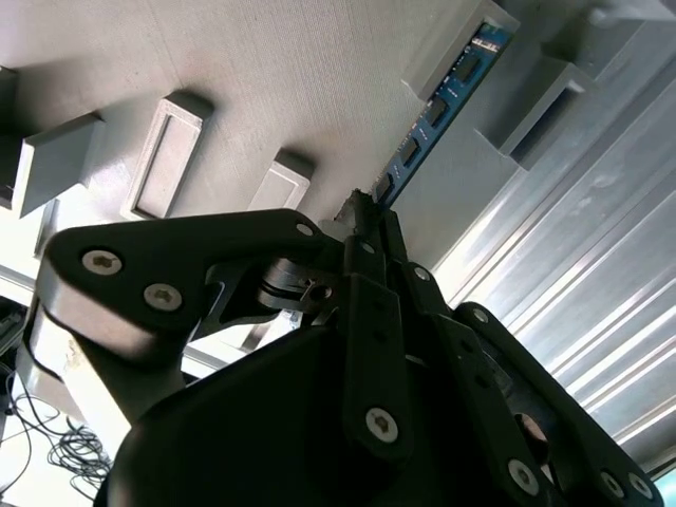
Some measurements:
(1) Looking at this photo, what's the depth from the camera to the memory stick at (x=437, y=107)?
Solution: 14.2 centimeters
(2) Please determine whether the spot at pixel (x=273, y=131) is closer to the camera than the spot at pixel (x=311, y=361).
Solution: no
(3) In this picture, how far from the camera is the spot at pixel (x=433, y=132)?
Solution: 14.4 centimeters
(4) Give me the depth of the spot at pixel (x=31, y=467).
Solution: 159.7 centimeters
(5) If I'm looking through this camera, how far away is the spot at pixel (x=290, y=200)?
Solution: 17.6 centimeters
